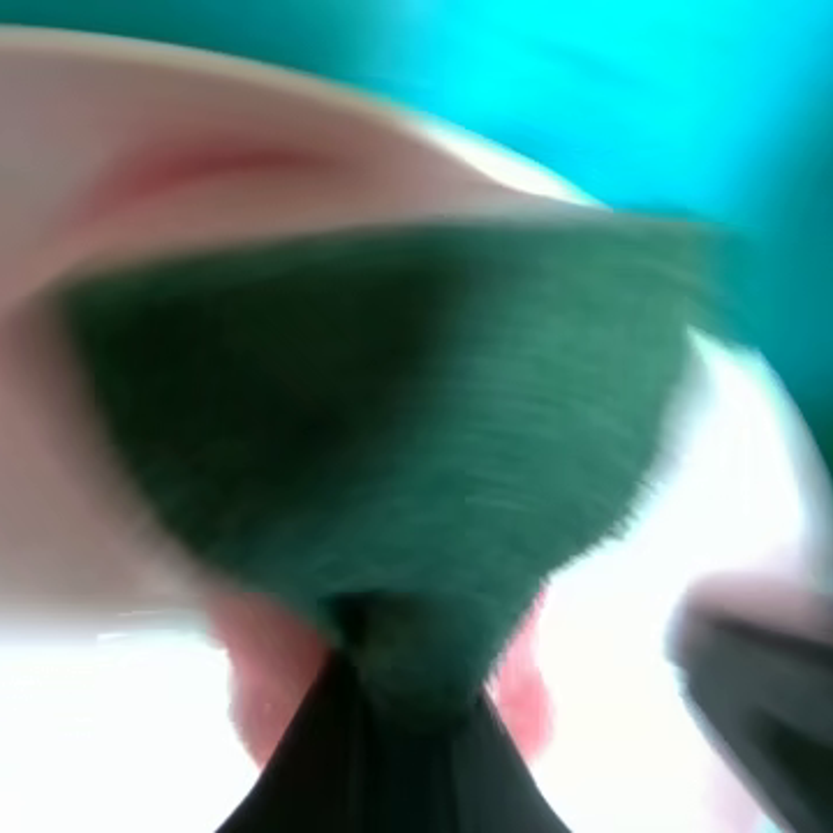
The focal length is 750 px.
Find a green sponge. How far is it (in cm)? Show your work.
Position in the image: (382, 392)
Edges: (373, 227), (435, 721)
Apparent size = √((435 − 373)² + (721 − 227)²) = 498 px
Actual size ≈ 5.1 cm
Distance from the camera = focal length × actual size / apparent size = 750 × 5.1 / 498 = 7.7 cm
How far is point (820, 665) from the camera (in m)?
0.101
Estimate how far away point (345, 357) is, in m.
0.083
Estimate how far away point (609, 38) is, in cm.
8.5
